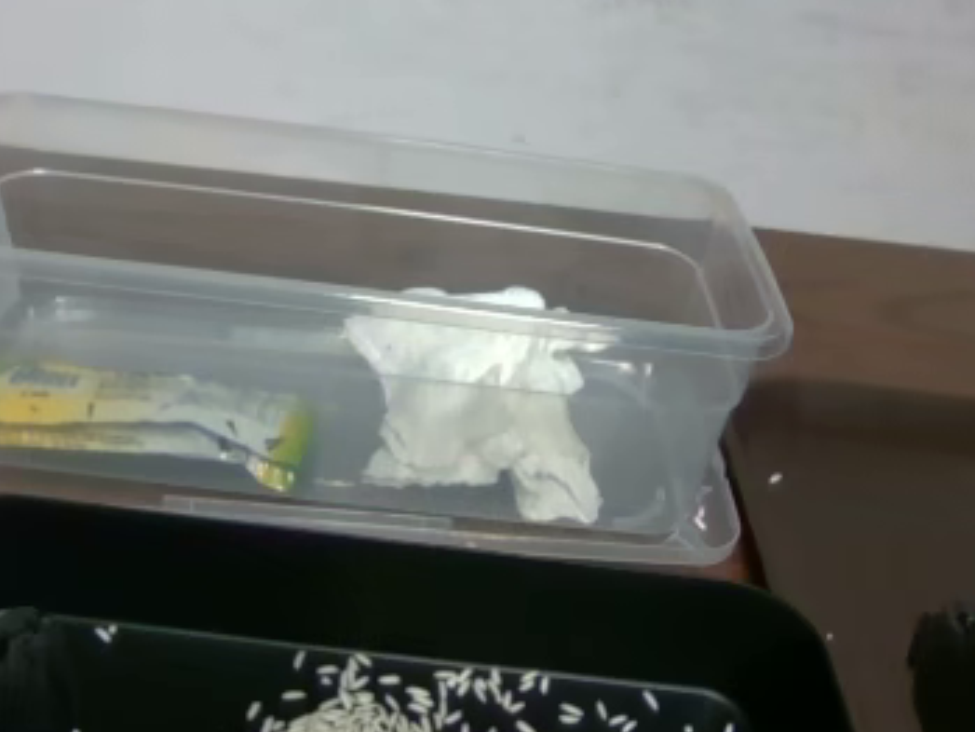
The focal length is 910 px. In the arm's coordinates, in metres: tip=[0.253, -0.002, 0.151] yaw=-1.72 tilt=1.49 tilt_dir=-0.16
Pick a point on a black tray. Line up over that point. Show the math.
Black tray: at (230, 596)
Spot straight below the gripper: below the image
Gap right in the image ≈ -0.061 m
Gap up in the image ≈ 0.136 m
Image right, in the arm's axes = (cos(yaw), sin(yaw)) = (cos(-1.72), sin(-1.72)) = (-0.149, -0.989)
Image up, in the arm's axes = (-sin(yaw), cos(yaw)) = (0.989, -0.149)
Move = gap right × image right + gap up × image up = -0.061 × (-0.149, -0.989) + 0.136 × (0.989, -0.149) = (0.144, 0.040) m
Goal = tip + move = (0.253, -0.002) + (0.144, 0.040) = (0.397, 0.038) m
Distance to move = √(0.144² + 0.040²) = 0.149 m
Lined up before moving (within 0.02 m)? 0.149 ≥ 0.02, so no
